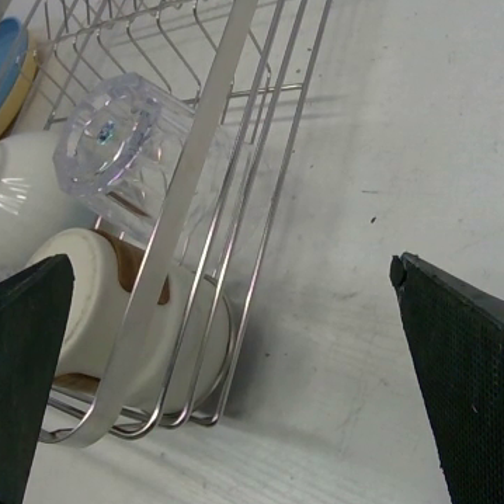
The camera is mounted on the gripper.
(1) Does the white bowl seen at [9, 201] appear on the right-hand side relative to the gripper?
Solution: no
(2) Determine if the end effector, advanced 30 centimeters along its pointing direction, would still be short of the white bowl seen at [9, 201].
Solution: no
